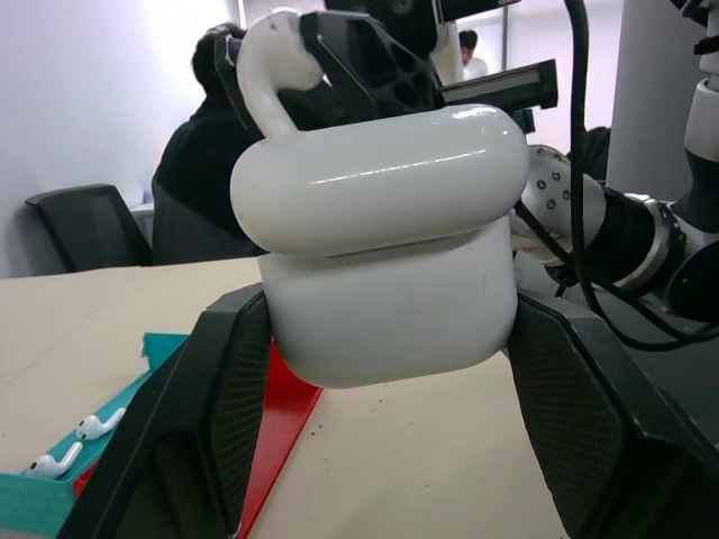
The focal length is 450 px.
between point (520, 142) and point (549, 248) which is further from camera point (549, 248)
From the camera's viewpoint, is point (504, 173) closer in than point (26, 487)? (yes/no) yes
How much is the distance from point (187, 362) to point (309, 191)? 0.033 meters
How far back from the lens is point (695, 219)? 0.280 meters
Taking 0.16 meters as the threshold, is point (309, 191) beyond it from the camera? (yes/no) no
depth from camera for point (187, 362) 0.067 meters
